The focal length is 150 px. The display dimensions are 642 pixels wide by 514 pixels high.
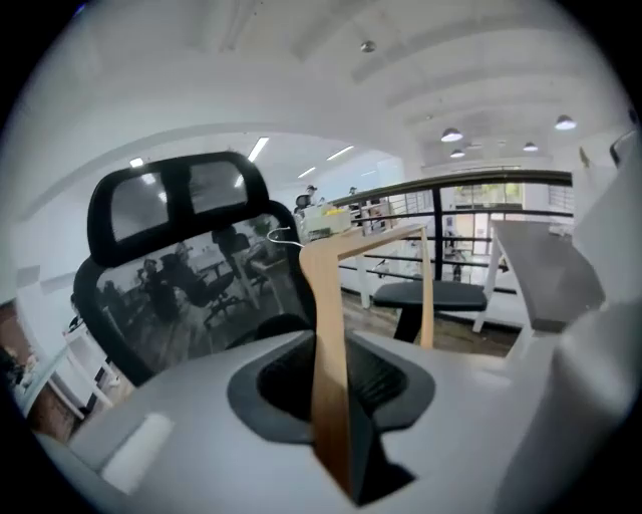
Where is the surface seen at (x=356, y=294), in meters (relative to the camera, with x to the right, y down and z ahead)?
(0.327, 0.427, 1.623)

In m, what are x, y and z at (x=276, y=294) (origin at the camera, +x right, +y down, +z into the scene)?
(-0.123, 0.094, 0.352)

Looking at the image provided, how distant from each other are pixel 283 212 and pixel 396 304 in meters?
0.368

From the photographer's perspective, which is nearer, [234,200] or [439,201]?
[234,200]

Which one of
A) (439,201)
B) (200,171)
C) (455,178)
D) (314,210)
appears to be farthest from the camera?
(314,210)

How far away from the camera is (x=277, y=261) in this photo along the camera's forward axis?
0.373m

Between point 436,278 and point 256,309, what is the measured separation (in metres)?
1.275

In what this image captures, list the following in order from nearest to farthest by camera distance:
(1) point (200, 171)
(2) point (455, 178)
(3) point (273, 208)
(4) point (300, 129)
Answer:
(1) point (200, 171) → (3) point (273, 208) → (2) point (455, 178) → (4) point (300, 129)

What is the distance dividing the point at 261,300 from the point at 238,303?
5.3 cm

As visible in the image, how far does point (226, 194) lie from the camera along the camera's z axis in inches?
10.93

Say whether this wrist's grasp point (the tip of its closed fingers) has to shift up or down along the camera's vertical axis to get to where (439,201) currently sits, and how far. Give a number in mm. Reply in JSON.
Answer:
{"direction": "up", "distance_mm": 418}

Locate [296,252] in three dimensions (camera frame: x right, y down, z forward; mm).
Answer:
(-83, -9, 411)

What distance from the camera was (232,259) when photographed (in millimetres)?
296

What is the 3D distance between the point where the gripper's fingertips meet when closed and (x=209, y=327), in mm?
278

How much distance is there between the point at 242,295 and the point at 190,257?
0.131 meters

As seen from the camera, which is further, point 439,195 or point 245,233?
point 439,195

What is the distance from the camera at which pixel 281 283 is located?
1.207 ft

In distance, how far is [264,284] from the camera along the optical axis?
33.8 cm

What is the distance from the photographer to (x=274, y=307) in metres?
0.339

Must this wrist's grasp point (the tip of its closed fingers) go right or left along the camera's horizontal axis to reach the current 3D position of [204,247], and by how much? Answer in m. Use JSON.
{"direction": "left", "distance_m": 0.255}

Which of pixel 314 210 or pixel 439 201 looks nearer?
pixel 439 201

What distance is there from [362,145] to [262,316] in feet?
11.884

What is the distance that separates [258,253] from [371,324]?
1.147 meters

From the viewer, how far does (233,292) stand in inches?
11.20

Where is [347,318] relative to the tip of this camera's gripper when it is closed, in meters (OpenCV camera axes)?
(0.182, 0.526, 1.220)

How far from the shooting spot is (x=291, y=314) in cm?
36.3

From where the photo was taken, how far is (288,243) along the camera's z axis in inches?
15.60
